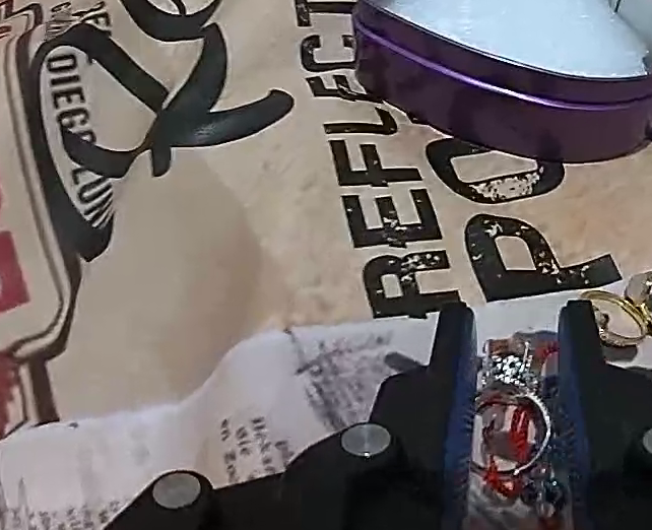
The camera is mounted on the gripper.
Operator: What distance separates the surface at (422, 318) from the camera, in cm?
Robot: The surface at (422, 318) sits about 14.5 cm away.
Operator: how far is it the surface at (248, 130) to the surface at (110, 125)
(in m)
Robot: That's roughly 0.069 m.
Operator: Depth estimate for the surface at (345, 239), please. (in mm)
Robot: Its depth is about 154 mm.
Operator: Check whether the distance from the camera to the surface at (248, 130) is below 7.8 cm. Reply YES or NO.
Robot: NO
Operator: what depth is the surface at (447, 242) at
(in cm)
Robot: Around 15.7 cm.
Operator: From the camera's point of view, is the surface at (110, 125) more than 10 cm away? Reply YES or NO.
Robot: YES
